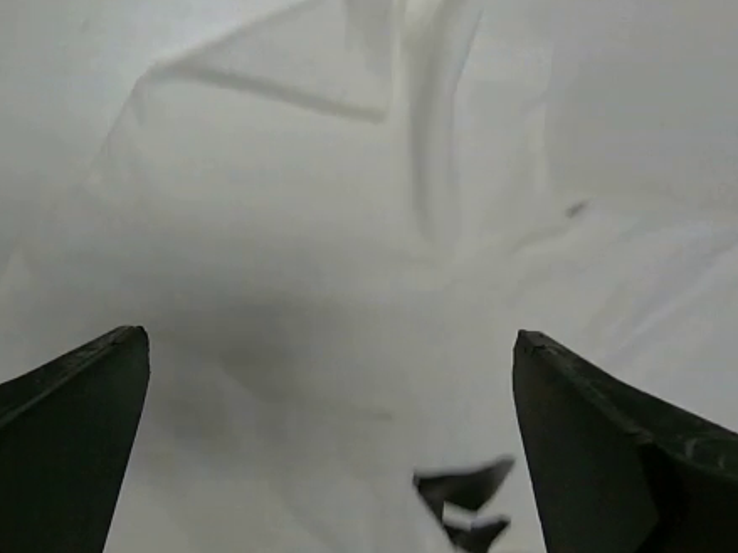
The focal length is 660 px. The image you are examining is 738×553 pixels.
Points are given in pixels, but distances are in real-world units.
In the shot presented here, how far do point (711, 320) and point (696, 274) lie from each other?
0.087ft

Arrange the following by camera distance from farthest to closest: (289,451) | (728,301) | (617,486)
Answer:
(728,301) > (289,451) > (617,486)

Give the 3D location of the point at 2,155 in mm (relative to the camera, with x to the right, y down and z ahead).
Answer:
(-149, -49, 262)

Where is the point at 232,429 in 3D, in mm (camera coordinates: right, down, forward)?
(-62, 70, 301)

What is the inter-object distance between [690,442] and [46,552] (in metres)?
0.095

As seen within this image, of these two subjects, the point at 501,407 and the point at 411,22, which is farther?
the point at 501,407

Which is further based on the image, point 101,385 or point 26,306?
point 26,306

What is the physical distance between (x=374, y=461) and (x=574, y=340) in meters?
0.114

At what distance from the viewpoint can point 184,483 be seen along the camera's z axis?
0.301 metres

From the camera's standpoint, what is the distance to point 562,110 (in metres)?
0.305

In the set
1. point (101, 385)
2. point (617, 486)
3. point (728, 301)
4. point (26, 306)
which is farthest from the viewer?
point (728, 301)

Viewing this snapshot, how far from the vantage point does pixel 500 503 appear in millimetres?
335

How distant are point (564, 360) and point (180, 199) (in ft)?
0.663

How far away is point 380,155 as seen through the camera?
293 mm

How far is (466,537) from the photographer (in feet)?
1.098

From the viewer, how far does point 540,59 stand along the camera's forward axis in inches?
11.78

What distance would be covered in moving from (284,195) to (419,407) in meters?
0.119

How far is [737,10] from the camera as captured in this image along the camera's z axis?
314 mm

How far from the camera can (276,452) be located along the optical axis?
307mm

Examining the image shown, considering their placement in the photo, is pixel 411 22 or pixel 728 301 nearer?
pixel 411 22

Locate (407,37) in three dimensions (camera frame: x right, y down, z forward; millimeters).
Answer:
(17, -104, 286)

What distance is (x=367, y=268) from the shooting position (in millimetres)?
300

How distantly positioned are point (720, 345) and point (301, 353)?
0.217 m
